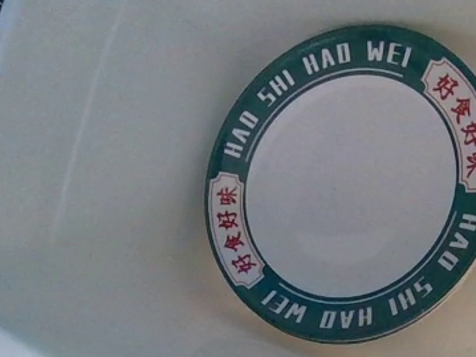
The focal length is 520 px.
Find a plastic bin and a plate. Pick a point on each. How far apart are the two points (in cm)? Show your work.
Plastic bin: at (141, 16), depth ≈ 28.1 cm
Plate: at (353, 189), depth ≈ 30.1 cm
Gap across the image ≈ 14.9 cm
Depth gap = 30.1 − 28.1 = 2.0 cm
Distance = √(gap across the image² + depth gap²) = √(14.9² + 2.0²) = 15.0 cm
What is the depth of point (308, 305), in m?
0.297
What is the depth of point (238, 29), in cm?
32.6
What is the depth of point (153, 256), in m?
0.326
